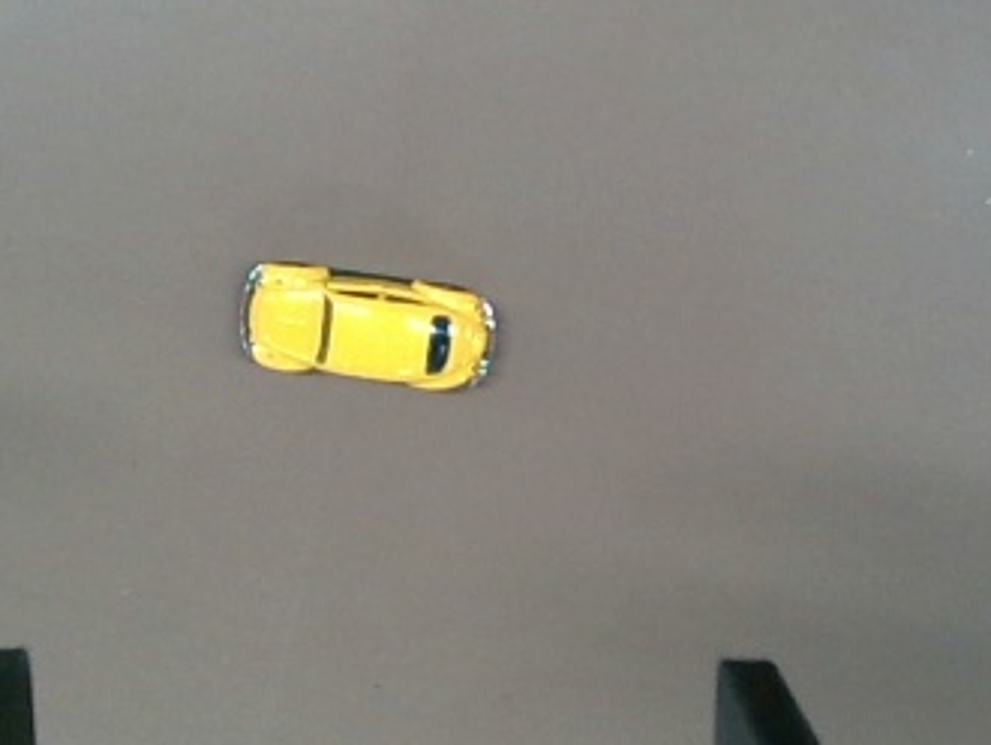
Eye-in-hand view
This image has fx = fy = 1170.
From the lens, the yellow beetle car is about 0.51 metres away.
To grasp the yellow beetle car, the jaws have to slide left.
